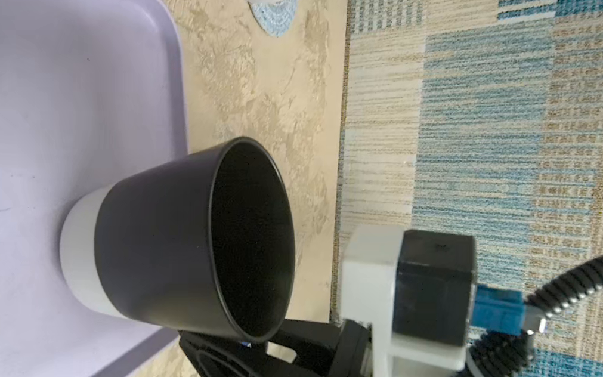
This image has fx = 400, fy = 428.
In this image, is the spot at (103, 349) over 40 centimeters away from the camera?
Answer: No
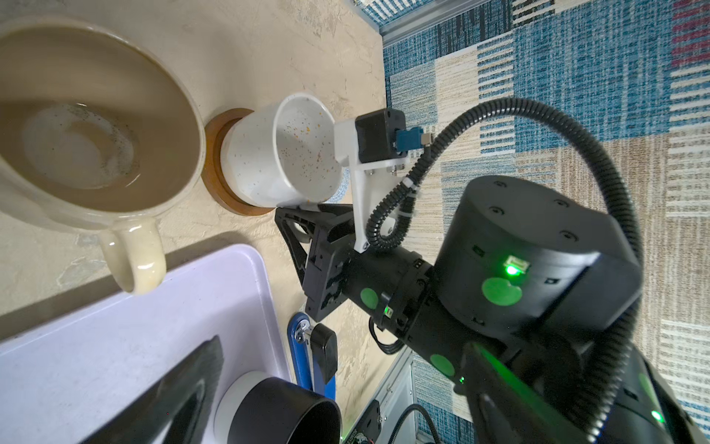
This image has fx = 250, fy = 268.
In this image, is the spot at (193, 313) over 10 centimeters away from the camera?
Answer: Yes
